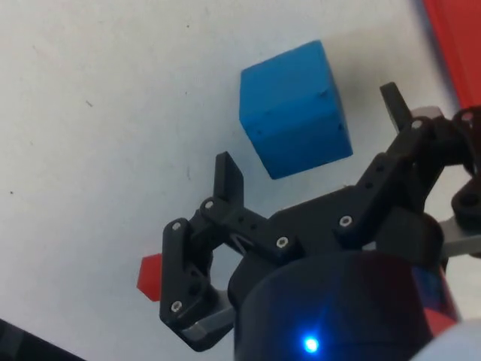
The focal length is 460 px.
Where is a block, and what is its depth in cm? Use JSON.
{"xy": [294, 107], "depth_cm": 23.4}
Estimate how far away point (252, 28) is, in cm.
25.7
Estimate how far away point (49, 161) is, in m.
0.33
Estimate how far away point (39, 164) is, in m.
0.33
